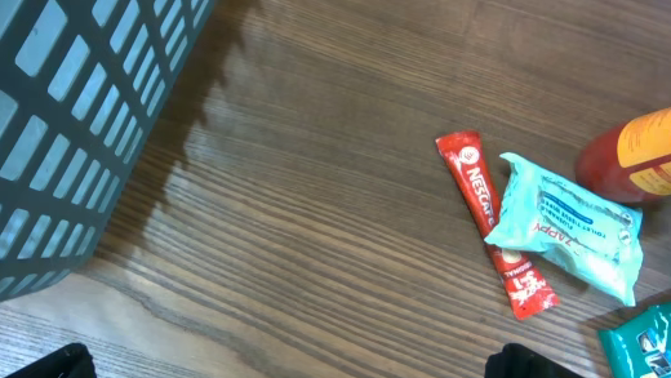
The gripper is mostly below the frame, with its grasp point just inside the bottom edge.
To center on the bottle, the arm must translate right.
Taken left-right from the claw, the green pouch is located 27 centimetres right.
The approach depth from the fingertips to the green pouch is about 17 centimetres.
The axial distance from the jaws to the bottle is 20 centimetres.
